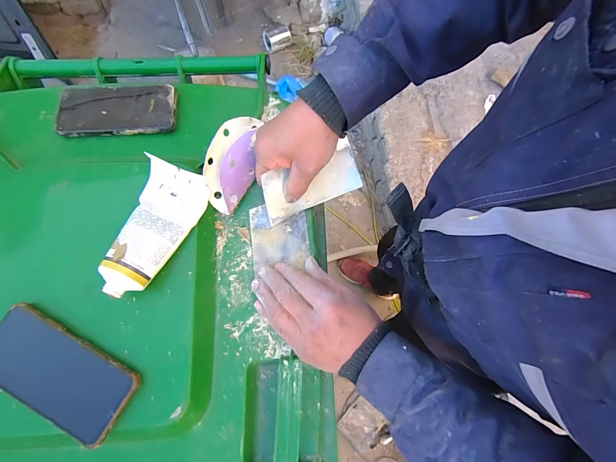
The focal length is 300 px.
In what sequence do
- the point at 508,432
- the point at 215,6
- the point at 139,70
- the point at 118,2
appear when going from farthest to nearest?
the point at 118,2, the point at 215,6, the point at 139,70, the point at 508,432

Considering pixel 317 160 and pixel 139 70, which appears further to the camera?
pixel 139 70

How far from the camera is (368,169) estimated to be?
1.553 meters

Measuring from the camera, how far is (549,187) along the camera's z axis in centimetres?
20.0

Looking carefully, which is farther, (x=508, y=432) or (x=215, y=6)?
(x=215, y=6)

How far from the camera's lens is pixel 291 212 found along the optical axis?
40.8 cm

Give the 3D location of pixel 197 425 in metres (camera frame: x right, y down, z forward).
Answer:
(-0.124, 0.218, 0.341)

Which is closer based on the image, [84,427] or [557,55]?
[557,55]

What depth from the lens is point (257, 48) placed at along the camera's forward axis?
1817 millimetres

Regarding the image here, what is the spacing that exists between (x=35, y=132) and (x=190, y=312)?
0.345m

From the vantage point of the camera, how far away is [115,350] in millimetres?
333

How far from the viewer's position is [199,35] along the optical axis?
1.725 m

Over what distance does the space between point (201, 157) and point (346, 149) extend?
20.3 centimetres

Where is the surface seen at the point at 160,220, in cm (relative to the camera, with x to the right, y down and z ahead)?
(-17.3, -1.3, 35.8)

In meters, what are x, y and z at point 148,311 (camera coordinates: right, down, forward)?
(-0.183, 0.093, 0.349)

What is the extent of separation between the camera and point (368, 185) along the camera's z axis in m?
1.549

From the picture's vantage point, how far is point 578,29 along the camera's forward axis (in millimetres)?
166

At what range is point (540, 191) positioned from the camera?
0.207 metres

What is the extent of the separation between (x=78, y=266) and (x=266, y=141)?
266mm

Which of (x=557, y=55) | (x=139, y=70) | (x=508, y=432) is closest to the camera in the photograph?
(x=557, y=55)

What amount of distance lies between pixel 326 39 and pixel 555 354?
1919mm

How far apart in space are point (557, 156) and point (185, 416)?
40.3 centimetres

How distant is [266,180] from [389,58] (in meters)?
0.186
